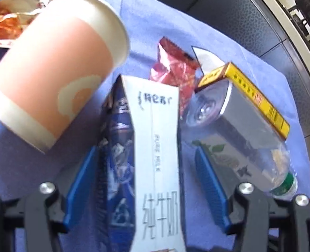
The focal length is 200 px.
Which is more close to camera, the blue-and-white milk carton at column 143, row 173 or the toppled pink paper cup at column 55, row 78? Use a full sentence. Of the blue-and-white milk carton at column 143, row 173 and the toppled pink paper cup at column 55, row 78, the shallower in depth is the toppled pink paper cup.
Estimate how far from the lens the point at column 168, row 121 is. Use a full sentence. In this image, the depth of the point at column 168, row 121 is roughly 5.2 in.
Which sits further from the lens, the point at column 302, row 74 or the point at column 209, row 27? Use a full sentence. In terms of distance to the camera, between the point at column 209, row 27 and the point at column 302, row 74 the larger belongs to the point at column 302, row 74.
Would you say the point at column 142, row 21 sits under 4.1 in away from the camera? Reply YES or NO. NO
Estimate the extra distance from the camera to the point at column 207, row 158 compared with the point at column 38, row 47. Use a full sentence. Relative to the camera, the point at column 207, row 158 is deeper than the point at column 38, row 47 by 1.0 in.
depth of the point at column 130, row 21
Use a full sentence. Looking through the camera, the point at column 130, row 21 is about 7.9 in away.
